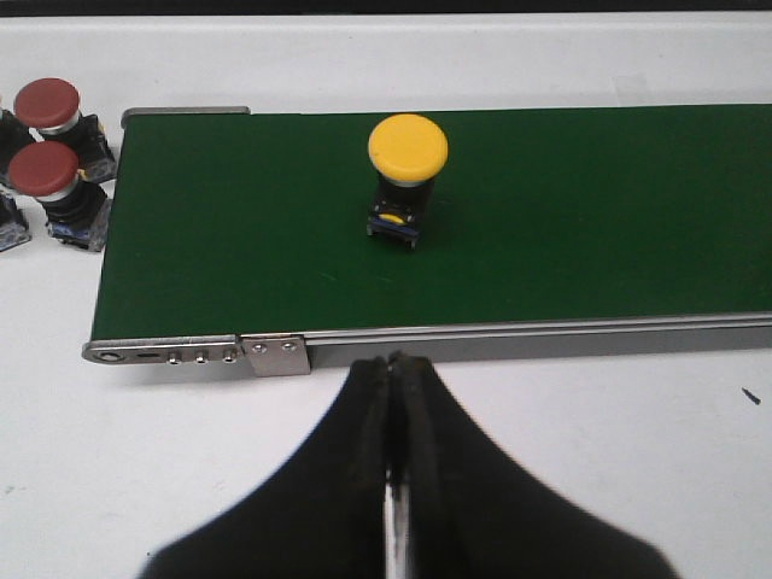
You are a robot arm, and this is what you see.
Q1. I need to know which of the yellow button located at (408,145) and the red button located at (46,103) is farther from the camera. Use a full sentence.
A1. Of the pair the yellow button located at (408,145) and the red button located at (46,103), the one farther out is the red button.

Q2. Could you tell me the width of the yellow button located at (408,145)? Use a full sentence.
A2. A gripper closing on the yellow button located at (408,145) needs an opening of about 3.8 cm.

